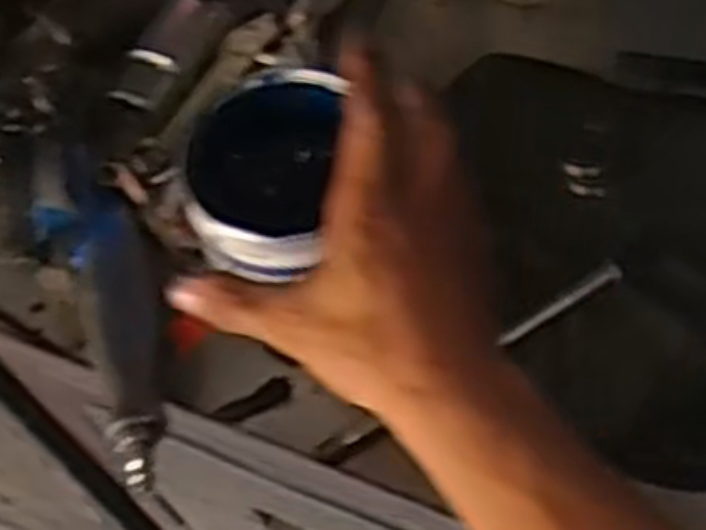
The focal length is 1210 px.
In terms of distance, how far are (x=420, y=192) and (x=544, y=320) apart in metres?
0.13

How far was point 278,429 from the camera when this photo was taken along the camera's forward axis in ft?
2.02

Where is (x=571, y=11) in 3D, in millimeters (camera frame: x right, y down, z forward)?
(135, -157, 731)

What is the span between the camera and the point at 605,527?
0.41 meters

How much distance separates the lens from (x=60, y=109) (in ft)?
2.35

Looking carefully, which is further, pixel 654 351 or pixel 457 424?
pixel 654 351

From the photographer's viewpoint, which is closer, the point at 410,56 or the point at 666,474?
the point at 666,474

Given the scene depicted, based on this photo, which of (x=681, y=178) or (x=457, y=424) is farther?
(x=681, y=178)

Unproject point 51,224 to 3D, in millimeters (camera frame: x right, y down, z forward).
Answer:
(-154, -22, 647)

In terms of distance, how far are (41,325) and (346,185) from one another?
22.9 centimetres

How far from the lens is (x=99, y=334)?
620 mm

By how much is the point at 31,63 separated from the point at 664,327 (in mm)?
411

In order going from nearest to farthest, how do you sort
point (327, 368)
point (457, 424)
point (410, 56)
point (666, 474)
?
point (457, 424) < point (327, 368) < point (666, 474) < point (410, 56)

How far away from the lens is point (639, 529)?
0.41m

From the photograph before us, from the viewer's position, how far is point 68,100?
0.72 metres

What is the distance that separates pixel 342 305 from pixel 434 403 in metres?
0.06

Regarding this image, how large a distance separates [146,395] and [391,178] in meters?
0.17

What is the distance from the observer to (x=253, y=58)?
0.72 m

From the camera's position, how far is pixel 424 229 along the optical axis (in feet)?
1.69

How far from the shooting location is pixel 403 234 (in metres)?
0.51

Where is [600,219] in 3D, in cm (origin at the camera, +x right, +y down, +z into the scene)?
(13.5, -2.5, 65.0)

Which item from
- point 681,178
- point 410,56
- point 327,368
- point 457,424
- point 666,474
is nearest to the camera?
point 457,424

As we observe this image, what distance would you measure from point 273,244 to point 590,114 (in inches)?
8.57
